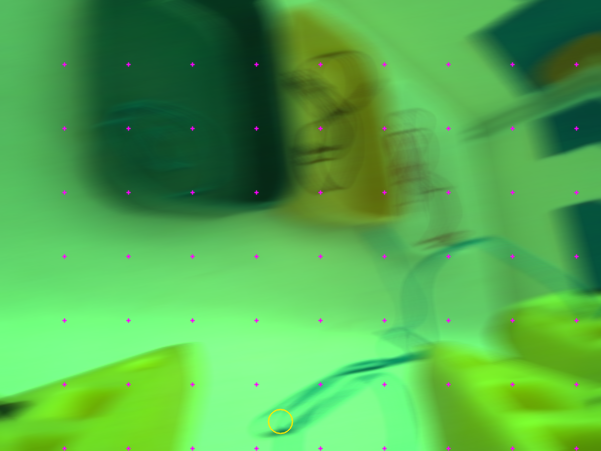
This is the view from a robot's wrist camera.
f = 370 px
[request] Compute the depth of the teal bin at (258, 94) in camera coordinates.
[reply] about 36.2 cm
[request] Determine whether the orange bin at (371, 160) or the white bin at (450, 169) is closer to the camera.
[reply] the orange bin
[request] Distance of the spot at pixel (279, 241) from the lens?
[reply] about 37.7 cm
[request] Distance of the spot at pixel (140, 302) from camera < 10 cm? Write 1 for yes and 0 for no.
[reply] 0
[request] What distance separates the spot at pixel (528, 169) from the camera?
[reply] about 79.5 cm
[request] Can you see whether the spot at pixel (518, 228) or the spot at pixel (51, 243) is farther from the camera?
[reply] the spot at pixel (518, 228)
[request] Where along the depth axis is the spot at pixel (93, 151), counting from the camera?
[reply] about 24.7 cm
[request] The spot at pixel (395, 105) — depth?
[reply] about 55.7 cm
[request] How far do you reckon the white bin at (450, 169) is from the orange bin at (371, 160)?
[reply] about 17.0 cm
